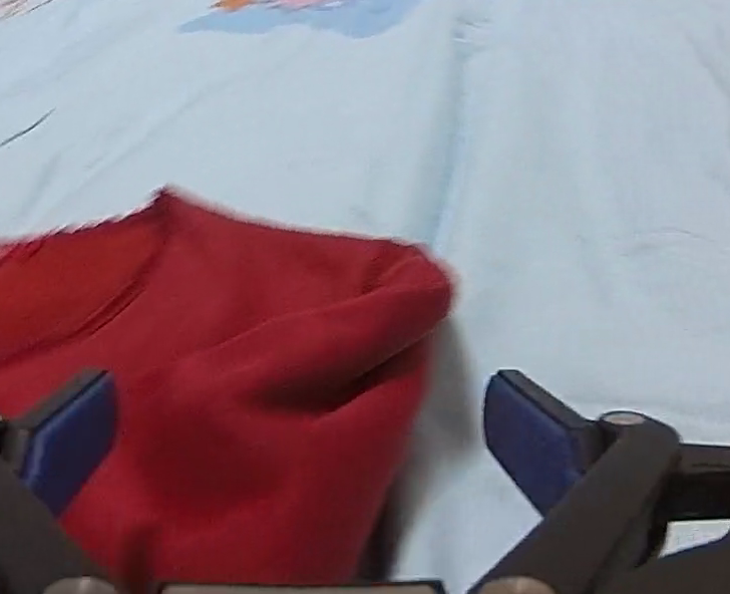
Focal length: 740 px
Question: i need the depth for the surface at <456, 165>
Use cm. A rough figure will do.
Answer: about 33 centimeters

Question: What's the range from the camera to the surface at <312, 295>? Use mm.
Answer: about 252 millimeters

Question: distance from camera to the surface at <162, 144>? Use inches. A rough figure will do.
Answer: about 15 inches

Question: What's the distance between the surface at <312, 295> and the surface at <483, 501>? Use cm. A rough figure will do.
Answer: about 9 centimeters

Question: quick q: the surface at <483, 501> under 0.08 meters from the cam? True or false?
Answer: false

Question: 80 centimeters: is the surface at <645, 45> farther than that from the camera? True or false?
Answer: false

